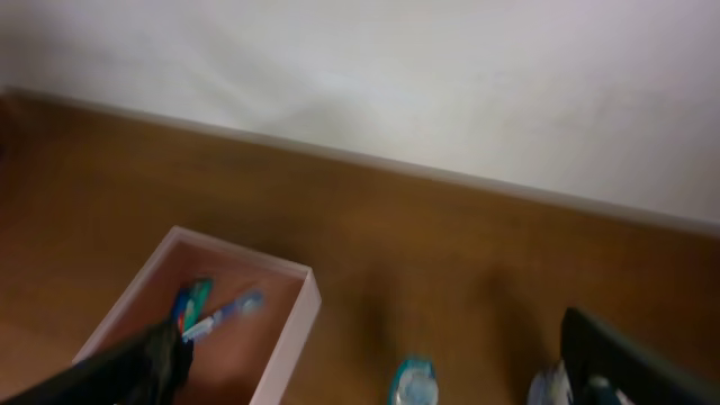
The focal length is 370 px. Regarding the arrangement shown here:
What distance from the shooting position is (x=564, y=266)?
503mm

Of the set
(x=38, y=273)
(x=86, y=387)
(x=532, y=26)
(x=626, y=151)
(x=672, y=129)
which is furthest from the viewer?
(x=38, y=273)

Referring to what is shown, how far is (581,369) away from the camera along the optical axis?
81 mm

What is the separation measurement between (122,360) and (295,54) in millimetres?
523

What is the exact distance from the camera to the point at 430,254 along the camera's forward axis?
0.523 metres

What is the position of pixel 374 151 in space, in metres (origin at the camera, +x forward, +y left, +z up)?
(0.638, -0.030, 0.088)

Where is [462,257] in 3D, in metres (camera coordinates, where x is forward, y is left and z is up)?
(0.518, -0.151, -0.079)

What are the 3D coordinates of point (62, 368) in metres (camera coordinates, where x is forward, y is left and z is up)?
(0.450, 0.367, -0.208)

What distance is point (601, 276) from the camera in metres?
0.491

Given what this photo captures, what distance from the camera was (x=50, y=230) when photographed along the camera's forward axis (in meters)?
0.580

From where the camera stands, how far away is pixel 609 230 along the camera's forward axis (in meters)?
0.534

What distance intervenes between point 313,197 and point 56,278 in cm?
39.1

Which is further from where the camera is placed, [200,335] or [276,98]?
[276,98]

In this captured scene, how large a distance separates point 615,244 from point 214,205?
61.2 cm

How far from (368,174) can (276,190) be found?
0.514ft

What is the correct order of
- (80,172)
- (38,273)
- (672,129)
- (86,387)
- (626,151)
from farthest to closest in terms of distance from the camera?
(80,172)
(38,273)
(626,151)
(672,129)
(86,387)

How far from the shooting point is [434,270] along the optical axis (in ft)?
1.666

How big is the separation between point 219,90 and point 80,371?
0.647 metres

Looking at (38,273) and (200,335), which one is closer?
(200,335)

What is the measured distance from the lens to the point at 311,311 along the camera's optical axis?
1.475ft

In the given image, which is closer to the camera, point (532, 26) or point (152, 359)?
point (152, 359)

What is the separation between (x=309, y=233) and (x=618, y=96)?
1.432 ft

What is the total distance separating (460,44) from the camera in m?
0.442
